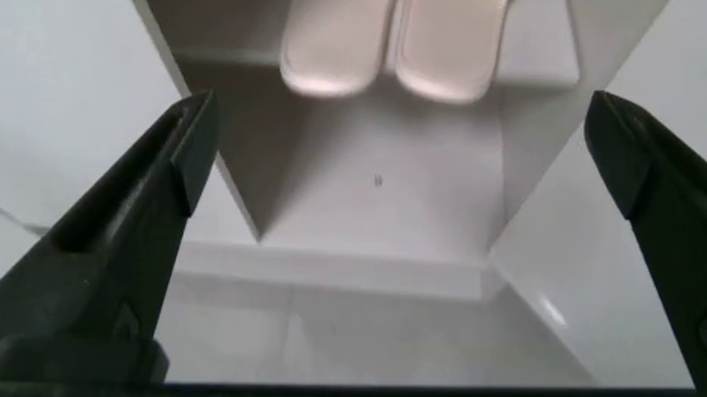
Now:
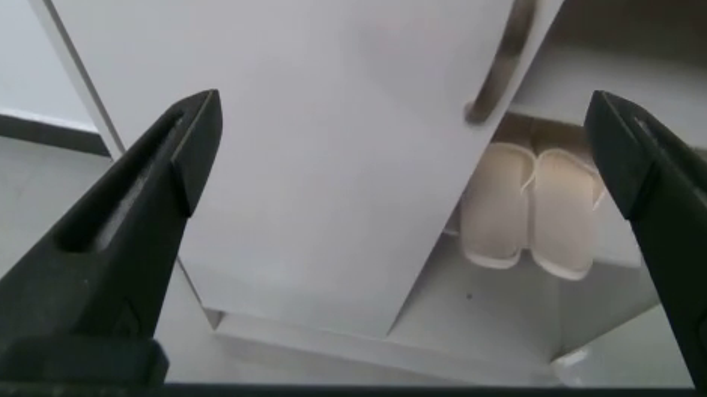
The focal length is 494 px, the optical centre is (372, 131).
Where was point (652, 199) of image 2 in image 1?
on the gripper
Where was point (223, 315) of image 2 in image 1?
hidden
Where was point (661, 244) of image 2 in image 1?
on the gripper
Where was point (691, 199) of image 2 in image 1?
on the gripper
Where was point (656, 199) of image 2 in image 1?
on the gripper
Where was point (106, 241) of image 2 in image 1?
on the gripper
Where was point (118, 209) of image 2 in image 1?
on the gripper
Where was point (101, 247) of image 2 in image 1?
on the gripper
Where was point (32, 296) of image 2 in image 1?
on the gripper
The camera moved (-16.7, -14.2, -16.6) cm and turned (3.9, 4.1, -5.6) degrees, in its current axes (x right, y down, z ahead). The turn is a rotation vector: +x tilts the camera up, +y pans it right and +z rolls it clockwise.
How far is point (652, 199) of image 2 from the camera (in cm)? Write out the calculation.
In image 1: it moves with the camera, so can't triangulate
Estimated depth ≈ 9.9 cm
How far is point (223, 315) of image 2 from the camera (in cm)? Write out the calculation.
In image 1: hidden, so can't triangulate
Estimated depth ≈ 75.3 cm
